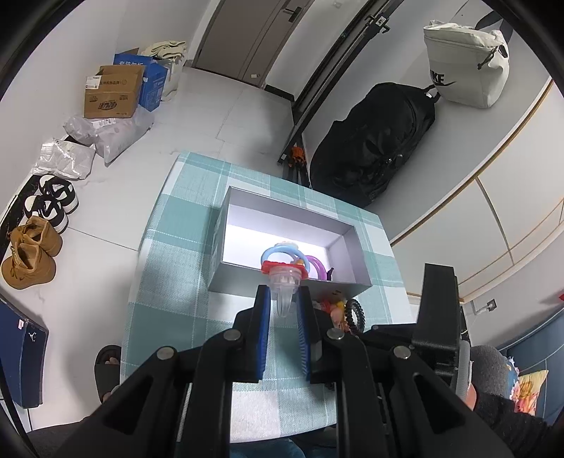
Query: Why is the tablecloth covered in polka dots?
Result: The tablecloth doesn't have polka dots; it has a checked pattern.
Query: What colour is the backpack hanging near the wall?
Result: Black
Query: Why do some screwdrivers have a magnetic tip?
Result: A magnetic tip holds steel screws in place so they are easier to position and less likely to drop.
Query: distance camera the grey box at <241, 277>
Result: Around 19.3 centimeters.
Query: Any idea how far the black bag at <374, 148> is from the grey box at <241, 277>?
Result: 47.6 centimeters or so.
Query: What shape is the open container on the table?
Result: Rectangular
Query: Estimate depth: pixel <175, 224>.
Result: I'd estimate 23.5 centimeters.
